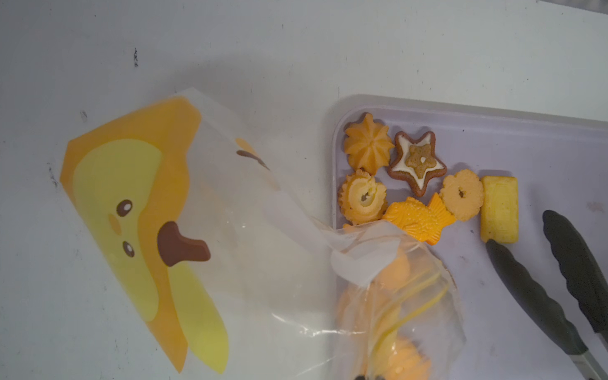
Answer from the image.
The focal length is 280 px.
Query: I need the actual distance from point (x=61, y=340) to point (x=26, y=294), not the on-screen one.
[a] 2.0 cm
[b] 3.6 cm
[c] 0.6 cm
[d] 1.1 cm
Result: [b]
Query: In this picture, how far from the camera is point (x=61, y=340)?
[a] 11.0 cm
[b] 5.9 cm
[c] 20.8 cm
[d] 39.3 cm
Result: [c]
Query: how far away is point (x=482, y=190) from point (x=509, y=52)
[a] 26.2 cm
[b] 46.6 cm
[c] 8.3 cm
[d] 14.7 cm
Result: [d]
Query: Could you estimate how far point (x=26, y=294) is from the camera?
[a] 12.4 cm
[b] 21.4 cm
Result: [b]
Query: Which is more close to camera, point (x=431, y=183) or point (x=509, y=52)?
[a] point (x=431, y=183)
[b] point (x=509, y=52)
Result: [a]
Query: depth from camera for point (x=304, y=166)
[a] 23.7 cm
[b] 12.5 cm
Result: [a]
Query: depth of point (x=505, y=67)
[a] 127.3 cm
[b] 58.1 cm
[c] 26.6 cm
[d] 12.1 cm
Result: [c]
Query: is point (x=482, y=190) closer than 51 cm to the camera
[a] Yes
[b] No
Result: [a]
